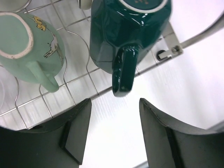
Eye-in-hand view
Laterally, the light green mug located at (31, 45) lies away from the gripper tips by 8.9 cm left.
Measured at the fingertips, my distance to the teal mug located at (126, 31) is 7.3 cm.
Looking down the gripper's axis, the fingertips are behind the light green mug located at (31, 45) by 4.2 cm.
